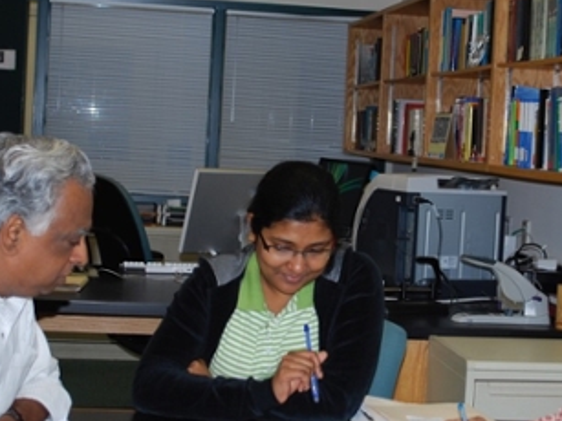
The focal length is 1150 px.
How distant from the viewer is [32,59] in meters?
7.39

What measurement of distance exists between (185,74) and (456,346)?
4350 millimetres

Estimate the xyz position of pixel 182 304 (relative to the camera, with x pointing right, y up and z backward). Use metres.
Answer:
(-0.22, -0.21, -2.60)

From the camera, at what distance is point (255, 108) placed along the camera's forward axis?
757cm

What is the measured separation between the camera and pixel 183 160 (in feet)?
24.6

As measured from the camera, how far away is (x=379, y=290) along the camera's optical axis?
2605 millimetres

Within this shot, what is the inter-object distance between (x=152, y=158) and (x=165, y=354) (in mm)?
5027

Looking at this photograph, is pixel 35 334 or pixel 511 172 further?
pixel 511 172

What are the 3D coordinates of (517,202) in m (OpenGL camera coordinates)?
(1.09, 0.04, -5.28)

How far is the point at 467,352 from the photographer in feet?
11.2

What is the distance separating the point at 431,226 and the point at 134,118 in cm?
355

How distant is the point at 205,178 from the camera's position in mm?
4546

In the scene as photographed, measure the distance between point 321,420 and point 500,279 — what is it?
1.75 metres

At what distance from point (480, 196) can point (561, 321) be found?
69 centimetres

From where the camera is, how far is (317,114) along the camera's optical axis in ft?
25.1

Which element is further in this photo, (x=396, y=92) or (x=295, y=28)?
(x=295, y=28)

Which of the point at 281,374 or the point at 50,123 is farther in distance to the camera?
the point at 50,123

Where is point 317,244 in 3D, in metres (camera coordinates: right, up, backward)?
(0.08, -0.07, -2.50)

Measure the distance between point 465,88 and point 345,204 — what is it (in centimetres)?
91

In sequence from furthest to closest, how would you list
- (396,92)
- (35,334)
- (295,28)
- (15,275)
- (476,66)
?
(295,28), (396,92), (476,66), (35,334), (15,275)

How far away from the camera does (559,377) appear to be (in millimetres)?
3353

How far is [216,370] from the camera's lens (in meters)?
2.60

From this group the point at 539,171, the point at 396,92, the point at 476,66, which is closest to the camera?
the point at 539,171
